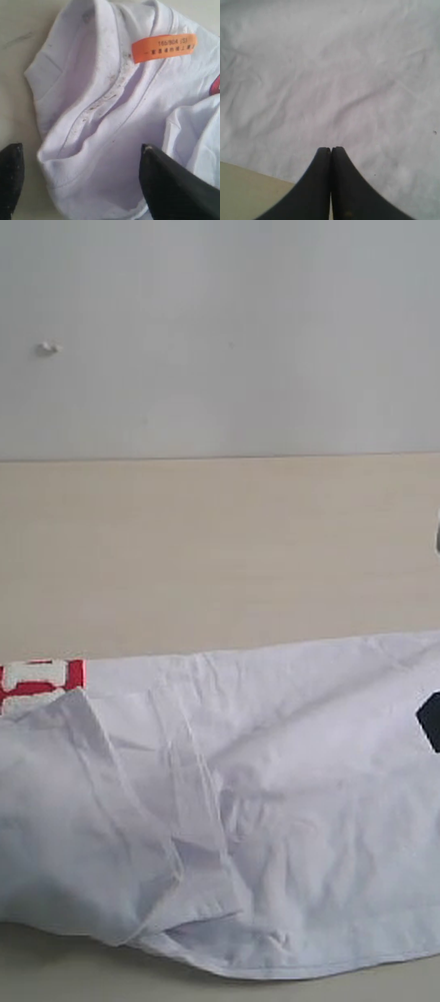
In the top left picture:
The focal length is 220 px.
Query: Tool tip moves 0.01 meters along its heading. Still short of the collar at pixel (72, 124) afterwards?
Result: yes
